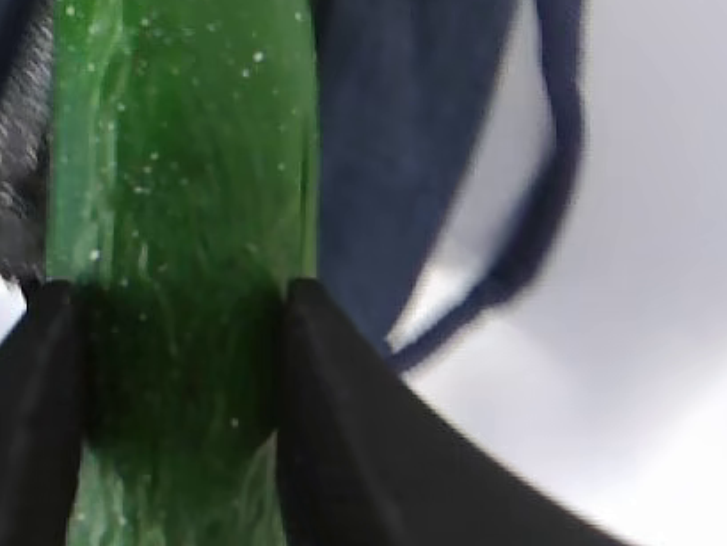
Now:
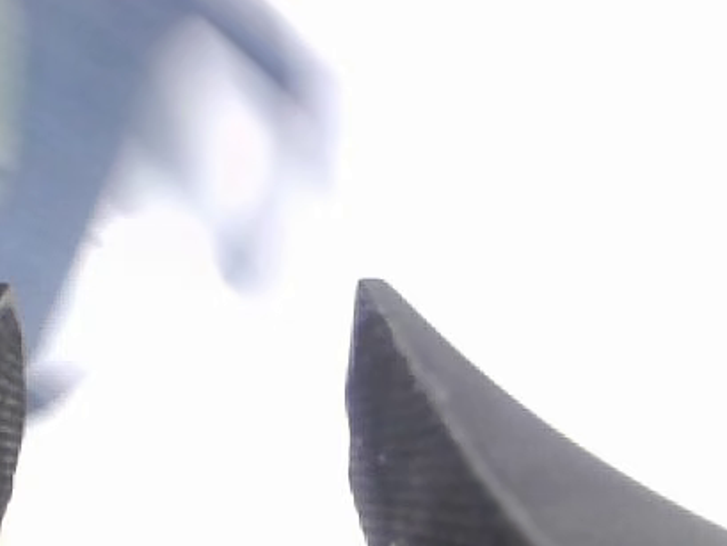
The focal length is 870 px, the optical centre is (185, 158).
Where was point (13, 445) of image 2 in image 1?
on the gripper
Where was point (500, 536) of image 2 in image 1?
on the gripper
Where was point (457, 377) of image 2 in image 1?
on the gripper
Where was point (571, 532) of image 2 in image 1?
on the gripper
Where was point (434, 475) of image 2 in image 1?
on the gripper
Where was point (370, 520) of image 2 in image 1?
on the gripper
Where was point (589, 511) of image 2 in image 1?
on the gripper
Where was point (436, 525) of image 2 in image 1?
on the gripper
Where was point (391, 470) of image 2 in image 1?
on the gripper
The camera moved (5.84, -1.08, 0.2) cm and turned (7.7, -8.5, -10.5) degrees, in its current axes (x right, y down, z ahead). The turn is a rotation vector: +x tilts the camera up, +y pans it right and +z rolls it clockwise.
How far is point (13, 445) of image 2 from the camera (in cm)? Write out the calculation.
Match in image 1: it moves with the camera, so can't triangulate
Depth ~ 11.4 cm
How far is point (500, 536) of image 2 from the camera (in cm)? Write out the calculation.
Match in image 1: it moves with the camera, so can't triangulate
Depth ~ 6.7 cm
